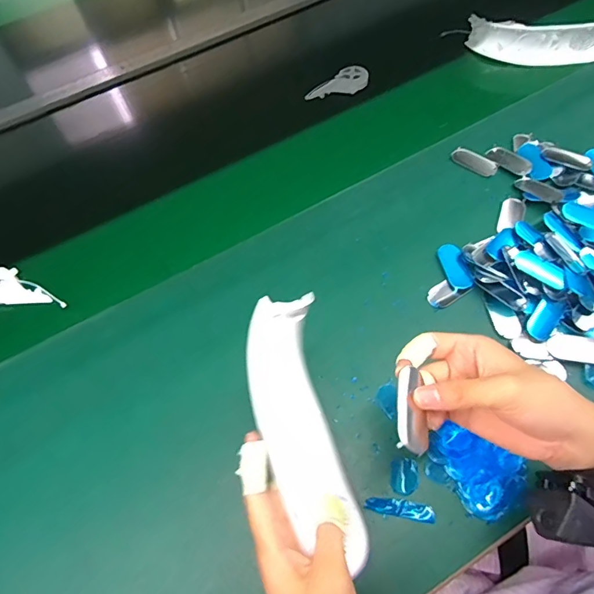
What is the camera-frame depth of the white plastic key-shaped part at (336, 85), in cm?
65.9
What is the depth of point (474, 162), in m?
0.56
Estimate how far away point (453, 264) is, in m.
0.48
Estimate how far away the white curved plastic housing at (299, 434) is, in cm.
32.4
